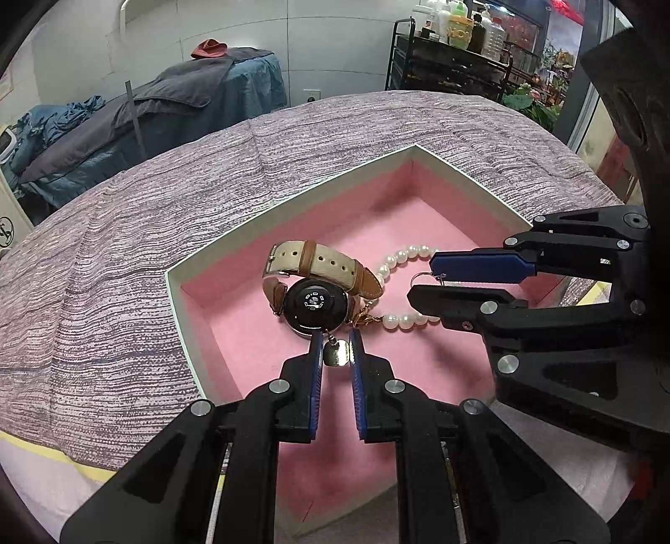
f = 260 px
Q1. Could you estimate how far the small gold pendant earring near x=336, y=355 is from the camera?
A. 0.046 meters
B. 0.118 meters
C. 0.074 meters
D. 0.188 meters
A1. B

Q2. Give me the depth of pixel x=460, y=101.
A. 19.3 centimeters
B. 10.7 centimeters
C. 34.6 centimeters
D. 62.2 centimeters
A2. C

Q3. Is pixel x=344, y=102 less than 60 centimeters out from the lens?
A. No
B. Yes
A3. B

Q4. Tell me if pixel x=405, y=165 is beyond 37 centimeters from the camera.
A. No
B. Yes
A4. A

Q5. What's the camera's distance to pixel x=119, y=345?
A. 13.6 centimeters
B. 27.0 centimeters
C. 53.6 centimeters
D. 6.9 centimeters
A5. A

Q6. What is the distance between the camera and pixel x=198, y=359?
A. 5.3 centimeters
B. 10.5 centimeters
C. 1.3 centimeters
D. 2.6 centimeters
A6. B

